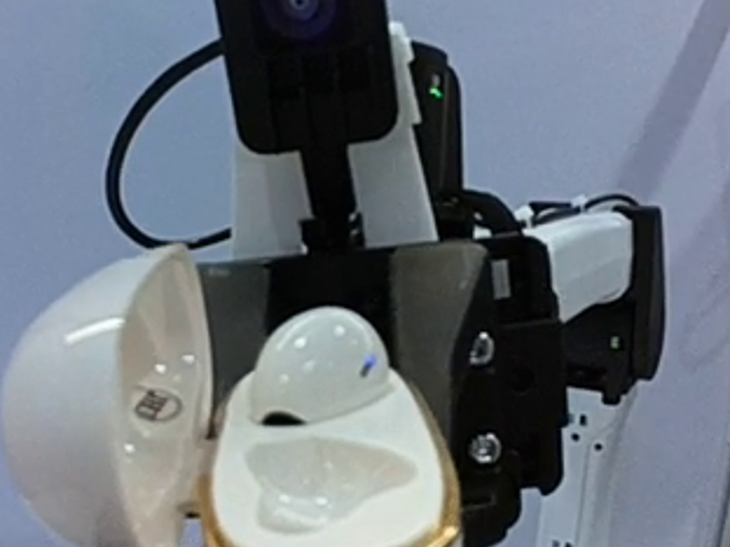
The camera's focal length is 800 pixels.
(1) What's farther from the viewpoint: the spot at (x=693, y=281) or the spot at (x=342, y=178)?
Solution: the spot at (x=693, y=281)
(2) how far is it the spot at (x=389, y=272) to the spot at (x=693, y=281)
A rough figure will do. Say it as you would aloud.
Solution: seventy-three centimetres
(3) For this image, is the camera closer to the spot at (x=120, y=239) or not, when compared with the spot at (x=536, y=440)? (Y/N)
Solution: N
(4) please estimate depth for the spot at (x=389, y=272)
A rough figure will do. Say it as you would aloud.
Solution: seventeen centimetres
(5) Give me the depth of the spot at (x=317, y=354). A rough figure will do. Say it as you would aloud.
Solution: nine centimetres
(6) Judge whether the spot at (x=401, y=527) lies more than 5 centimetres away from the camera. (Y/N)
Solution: Y
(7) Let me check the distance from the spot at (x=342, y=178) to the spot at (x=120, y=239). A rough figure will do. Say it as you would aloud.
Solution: sixty-eight centimetres
